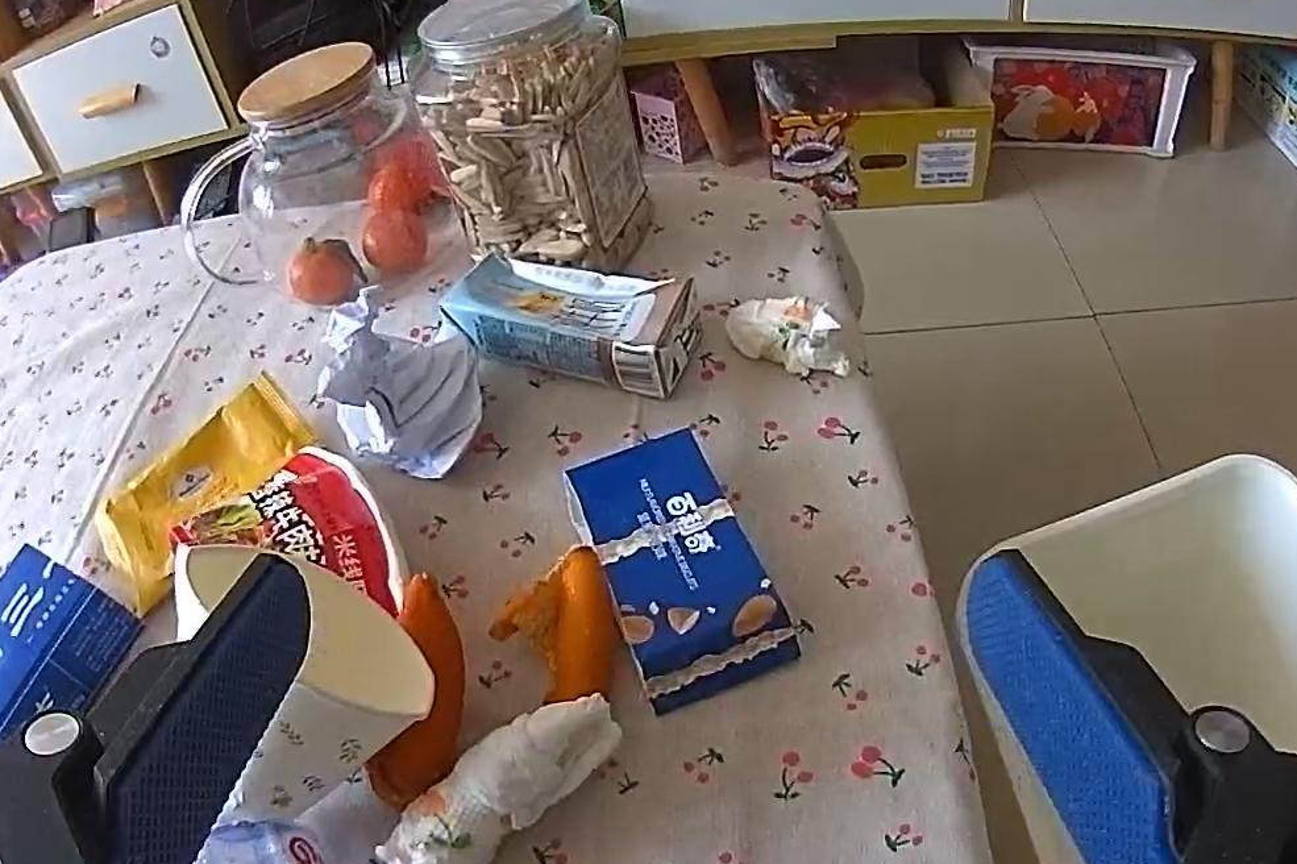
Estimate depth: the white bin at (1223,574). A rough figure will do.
0.38 m
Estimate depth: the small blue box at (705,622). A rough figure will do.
0.27 m
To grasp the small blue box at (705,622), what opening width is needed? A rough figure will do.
0.05 m
